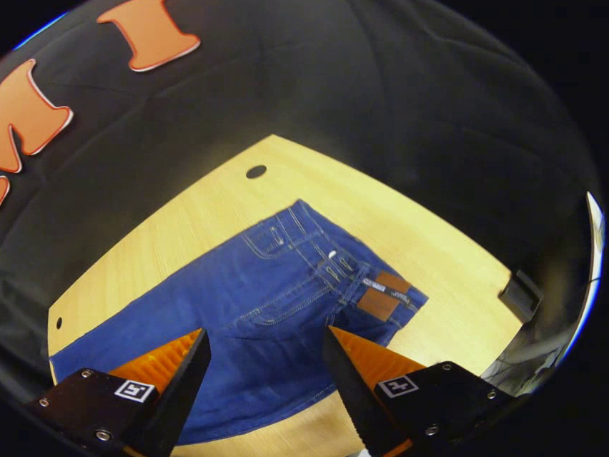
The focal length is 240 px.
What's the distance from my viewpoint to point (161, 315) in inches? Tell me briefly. The estimated depth of point (161, 315) from the camera is 12.7 inches.
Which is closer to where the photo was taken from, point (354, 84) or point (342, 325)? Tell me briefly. Of point (354, 84) and point (342, 325), the lower depth value goes to point (342, 325).
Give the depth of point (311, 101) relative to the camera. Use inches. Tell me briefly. From where the picture was taken, point (311, 101) is about 22.6 inches away.
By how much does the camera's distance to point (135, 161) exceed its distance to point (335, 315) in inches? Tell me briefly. Along the optical axis, point (135, 161) is offset behind point (335, 315) by 6.6 inches.
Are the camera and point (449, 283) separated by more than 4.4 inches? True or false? true
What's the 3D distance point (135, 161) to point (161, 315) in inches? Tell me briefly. From point (135, 161) to point (161, 315) it is 16.4 inches.
